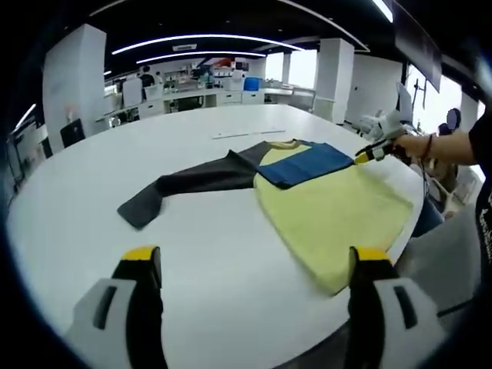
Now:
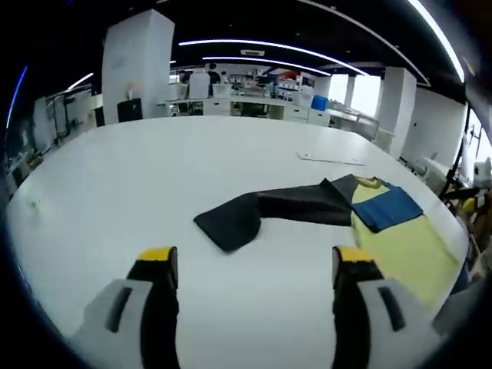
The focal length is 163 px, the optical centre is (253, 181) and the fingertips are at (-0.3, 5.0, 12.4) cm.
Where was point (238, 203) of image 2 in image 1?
[147, 188]
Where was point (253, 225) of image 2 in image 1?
[156, 204]
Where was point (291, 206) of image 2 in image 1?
[190, 181]
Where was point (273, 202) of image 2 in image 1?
[172, 181]
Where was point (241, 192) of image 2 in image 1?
[155, 178]
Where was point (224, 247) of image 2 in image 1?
[137, 226]
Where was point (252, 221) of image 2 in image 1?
[155, 201]
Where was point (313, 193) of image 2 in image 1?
[216, 166]
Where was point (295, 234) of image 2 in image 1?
[194, 203]
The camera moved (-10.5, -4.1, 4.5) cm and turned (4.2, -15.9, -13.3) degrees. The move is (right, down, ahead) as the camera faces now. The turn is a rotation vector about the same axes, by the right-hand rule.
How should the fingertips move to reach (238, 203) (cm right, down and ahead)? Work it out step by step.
Same point in image 1: (147, 188)
Lens distortion: too large to triangulate
Depth ~ 28.2 cm
Right of the camera = (x - centre x) * depth / focal length = (238 - 253) * 28.2 / 163 = -2.6 cm
Down from the camera = (y - centre y) * depth / focal length = (203 - 181) * 28.2 / 163 = 3.8 cm
From the fingertips = (right, down, depth) - fingertips = (-2.6, 3.8, 28.2) - (-0.3, 5.0, 12.4) = (-2.3, -1.2, 15.8) cm
Between the fingers? no
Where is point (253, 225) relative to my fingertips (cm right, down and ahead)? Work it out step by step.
Same point in image 1: (156, 204)
Lens distortion: too large to triangulate
Depth ~ 25.3 cm
Right of the camera ~ 0.0 cm
Down from the camera ~ 7.0 cm
From the fingertips = (right, down, depth) - fingertips = (0.0, 7.0, 25.3) - (-0.3, 5.0, 12.4) = (0.3, 2.0, 12.9) cm
Between the fingers? no
